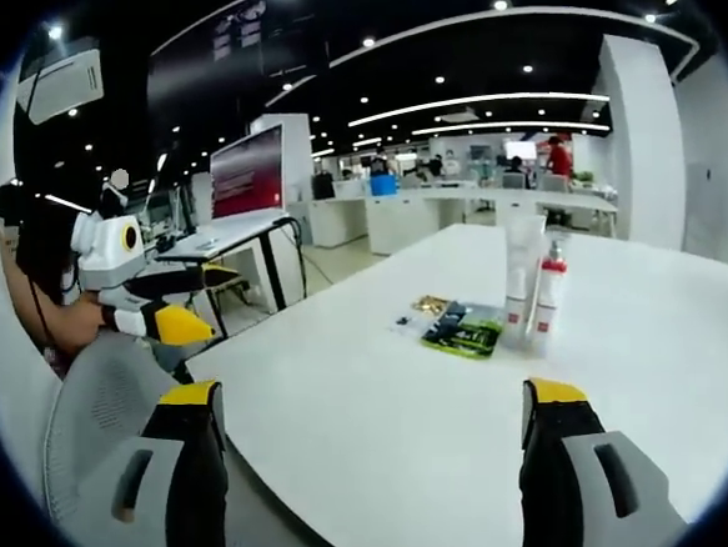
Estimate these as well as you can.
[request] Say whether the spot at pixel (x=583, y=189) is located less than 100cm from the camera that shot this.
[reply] no
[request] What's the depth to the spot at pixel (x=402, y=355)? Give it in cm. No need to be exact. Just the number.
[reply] 37
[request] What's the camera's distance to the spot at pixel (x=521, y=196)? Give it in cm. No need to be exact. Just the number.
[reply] 219
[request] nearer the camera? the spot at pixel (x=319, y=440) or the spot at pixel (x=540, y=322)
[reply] spot at pixel (x=319, y=440)
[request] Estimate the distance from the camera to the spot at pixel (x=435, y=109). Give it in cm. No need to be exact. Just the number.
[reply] 468
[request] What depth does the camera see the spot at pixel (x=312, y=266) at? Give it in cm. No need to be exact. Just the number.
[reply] 317
